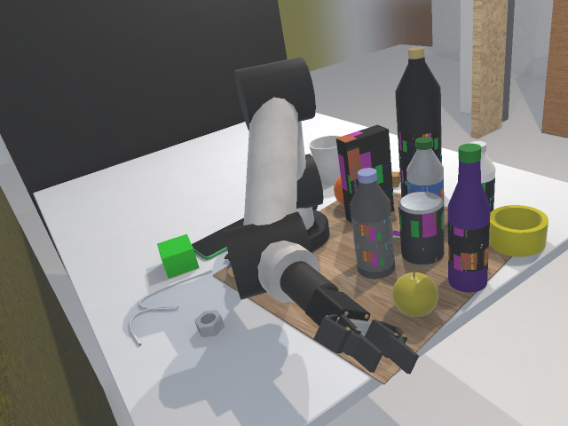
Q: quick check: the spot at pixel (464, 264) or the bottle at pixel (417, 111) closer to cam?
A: the spot at pixel (464, 264)
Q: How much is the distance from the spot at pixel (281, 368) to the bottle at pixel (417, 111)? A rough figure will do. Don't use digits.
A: fifty-four centimetres
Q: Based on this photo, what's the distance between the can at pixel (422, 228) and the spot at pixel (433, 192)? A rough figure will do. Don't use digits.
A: ten centimetres
